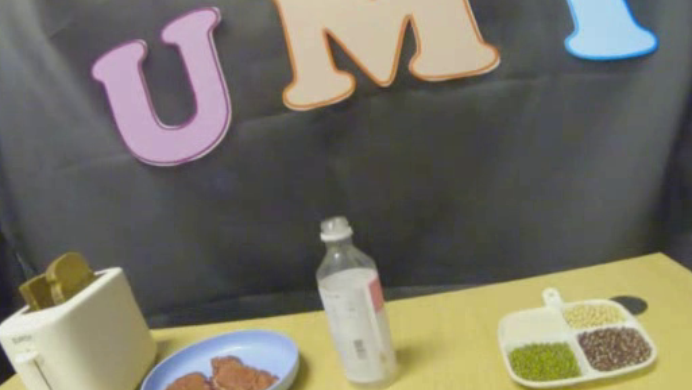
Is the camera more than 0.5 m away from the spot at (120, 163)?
yes
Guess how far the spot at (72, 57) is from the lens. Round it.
About 78 cm from the camera.
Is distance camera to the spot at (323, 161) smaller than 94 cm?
yes
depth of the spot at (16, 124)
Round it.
Approximately 81 cm.
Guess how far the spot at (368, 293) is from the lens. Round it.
41 cm from the camera.
